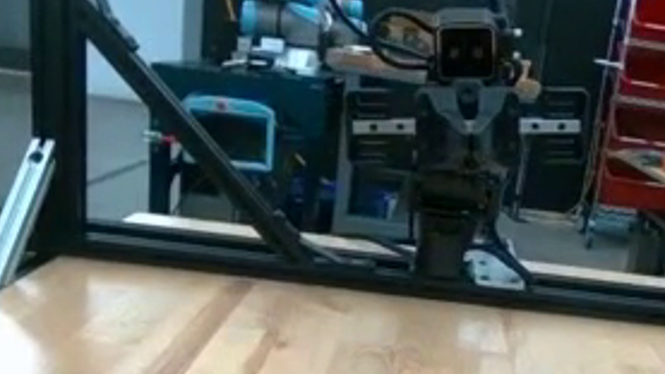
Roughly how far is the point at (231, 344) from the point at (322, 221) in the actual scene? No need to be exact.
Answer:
2373mm
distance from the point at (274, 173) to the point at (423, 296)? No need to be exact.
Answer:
2073mm
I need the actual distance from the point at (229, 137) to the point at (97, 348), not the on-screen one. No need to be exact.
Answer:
2203mm
